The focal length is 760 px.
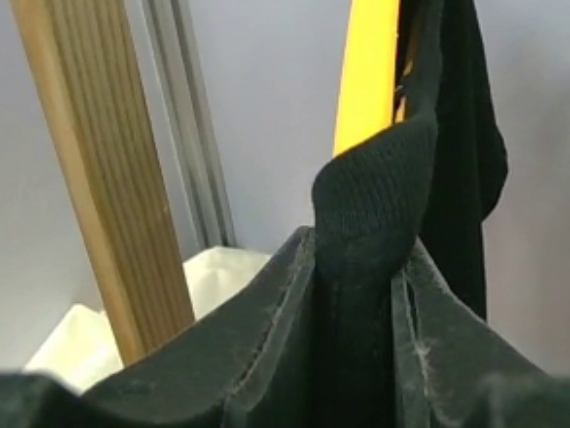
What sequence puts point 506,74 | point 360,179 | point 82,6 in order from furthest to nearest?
point 506,74
point 82,6
point 360,179

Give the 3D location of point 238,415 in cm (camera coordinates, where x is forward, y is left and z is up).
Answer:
(6.5, 0.4, -1.7)

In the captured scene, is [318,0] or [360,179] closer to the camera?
[360,179]

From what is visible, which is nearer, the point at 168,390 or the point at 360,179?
the point at 168,390

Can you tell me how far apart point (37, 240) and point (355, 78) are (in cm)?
62.3

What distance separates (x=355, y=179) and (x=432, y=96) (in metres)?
0.044

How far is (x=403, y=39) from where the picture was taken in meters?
0.174

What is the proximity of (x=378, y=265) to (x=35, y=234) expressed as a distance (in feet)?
2.118

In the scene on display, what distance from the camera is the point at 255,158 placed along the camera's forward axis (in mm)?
781

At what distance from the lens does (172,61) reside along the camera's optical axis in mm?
743

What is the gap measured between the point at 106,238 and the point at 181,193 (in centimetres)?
48.4

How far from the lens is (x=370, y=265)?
0.381 ft

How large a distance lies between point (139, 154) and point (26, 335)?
447mm

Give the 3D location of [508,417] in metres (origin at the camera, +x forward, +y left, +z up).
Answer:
(0.033, -0.010, -0.009)

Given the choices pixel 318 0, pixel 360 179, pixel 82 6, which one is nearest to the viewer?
pixel 360 179

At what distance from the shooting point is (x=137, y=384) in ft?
0.262

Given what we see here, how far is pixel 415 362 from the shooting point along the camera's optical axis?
0.274 ft

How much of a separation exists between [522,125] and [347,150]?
447 mm

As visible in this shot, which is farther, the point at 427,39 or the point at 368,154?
the point at 427,39

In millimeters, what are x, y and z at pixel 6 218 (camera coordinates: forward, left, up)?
(688, 236, -2)

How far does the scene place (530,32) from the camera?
492 mm

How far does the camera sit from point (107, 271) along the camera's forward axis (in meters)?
0.369

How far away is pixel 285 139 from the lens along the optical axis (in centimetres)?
73.2
